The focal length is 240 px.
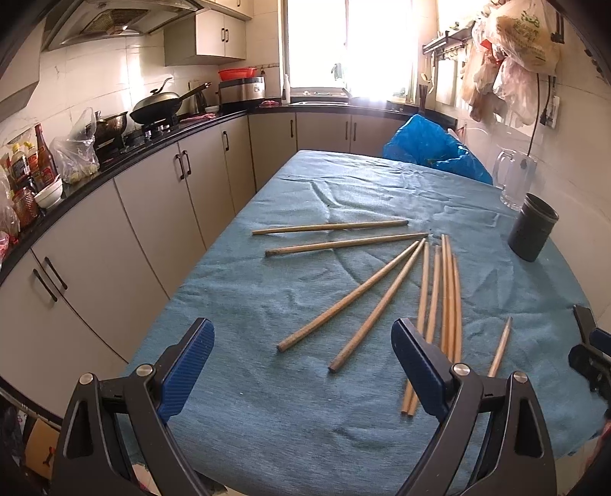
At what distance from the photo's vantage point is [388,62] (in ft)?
4.55

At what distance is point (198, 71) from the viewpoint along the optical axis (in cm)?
135.8

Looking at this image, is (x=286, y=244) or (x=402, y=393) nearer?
(x=402, y=393)

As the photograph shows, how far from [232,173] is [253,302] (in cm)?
139.4

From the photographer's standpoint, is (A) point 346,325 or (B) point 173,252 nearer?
(A) point 346,325

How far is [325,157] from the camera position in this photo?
58.5 centimetres

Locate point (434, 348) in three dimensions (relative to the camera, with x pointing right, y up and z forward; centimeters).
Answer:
(5.3, -3.8, 7.9)

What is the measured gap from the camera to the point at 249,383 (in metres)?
0.17

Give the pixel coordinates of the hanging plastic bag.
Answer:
(523, 34)

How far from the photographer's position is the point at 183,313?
215 mm

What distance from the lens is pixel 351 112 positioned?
4.203 feet

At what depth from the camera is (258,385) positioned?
0.540ft

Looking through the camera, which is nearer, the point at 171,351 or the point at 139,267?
the point at 171,351

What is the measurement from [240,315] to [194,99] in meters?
1.87

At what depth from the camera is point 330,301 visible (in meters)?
0.23

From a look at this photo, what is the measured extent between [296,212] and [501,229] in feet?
1.35

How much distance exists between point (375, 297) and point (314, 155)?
0.48m

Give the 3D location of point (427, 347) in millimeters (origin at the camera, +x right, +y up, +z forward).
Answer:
(51, -37, 81)
